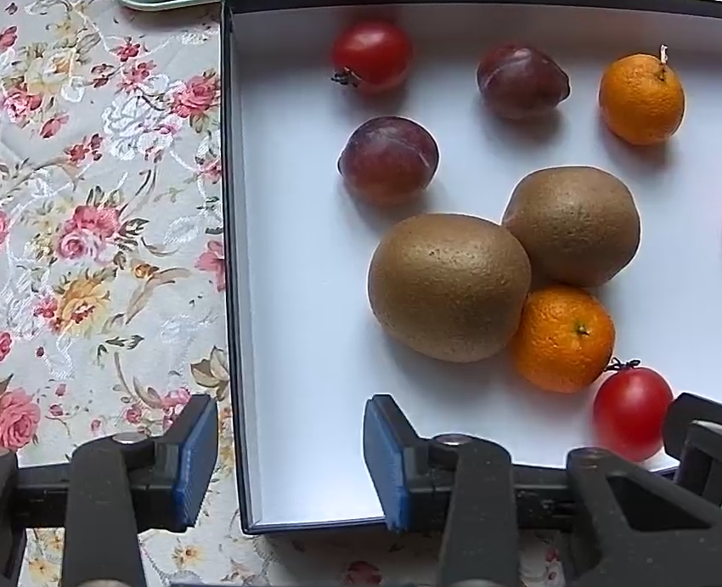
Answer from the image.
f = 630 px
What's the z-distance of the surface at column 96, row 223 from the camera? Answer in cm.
About 25.7 cm.
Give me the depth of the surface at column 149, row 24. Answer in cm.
The surface at column 149, row 24 sits about 29.4 cm away.
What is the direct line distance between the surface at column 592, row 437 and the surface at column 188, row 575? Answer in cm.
The distance is about 16.8 cm.
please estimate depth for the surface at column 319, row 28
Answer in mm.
Somewhere near 271 mm.
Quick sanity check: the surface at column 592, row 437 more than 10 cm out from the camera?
Yes.
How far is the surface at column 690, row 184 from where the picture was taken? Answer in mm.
Close to 281 mm.
